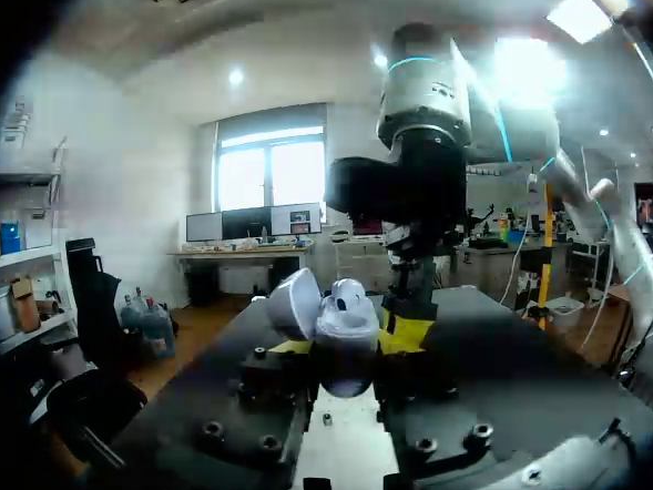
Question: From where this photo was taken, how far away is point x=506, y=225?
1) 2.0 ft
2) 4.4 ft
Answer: 2

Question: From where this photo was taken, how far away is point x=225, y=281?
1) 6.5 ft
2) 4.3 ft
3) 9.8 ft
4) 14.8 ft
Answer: 3

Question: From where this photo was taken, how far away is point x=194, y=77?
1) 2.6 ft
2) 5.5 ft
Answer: 2

